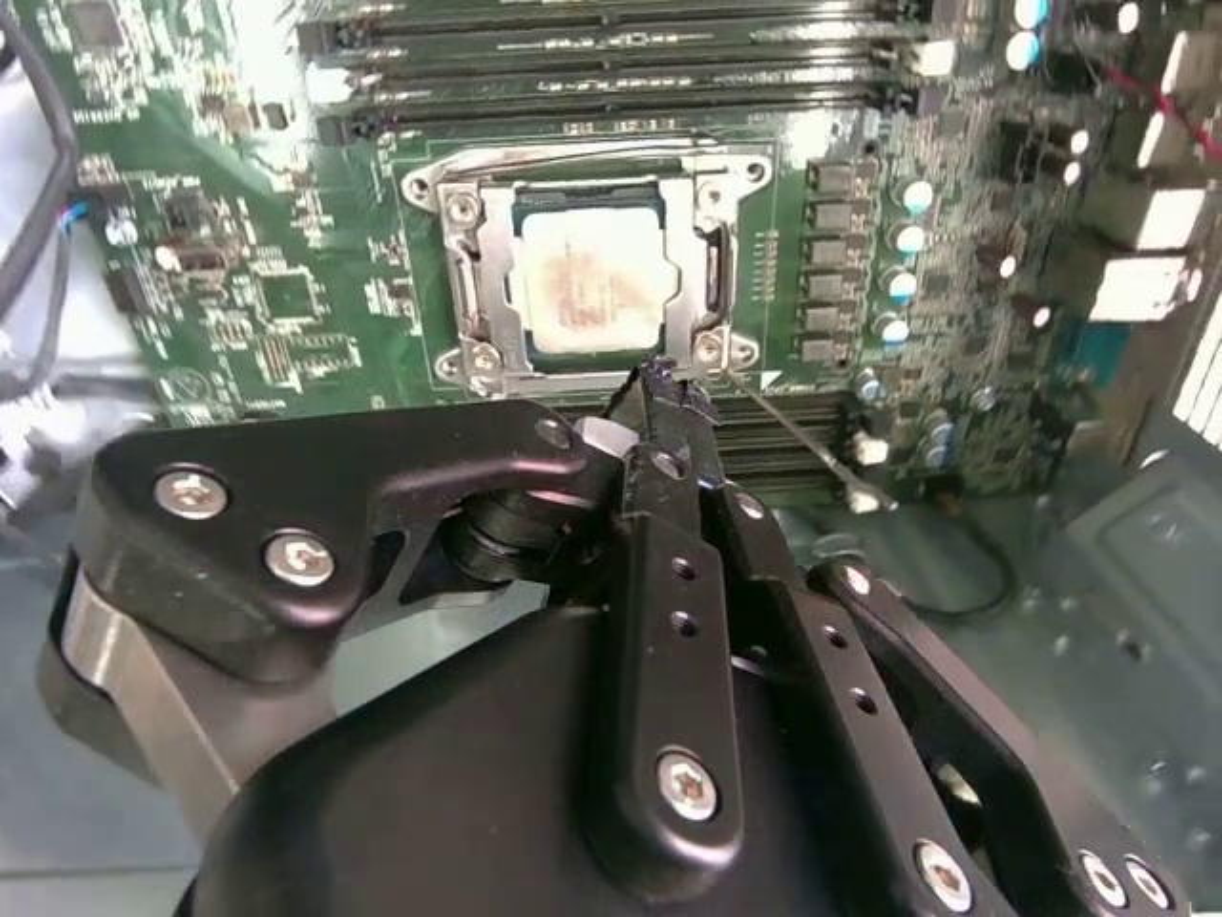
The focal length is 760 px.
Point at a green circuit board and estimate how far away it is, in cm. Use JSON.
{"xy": [260, 132], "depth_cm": 20.2}
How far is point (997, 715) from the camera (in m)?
0.098
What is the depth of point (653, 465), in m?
0.119
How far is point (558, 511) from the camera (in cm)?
10.9
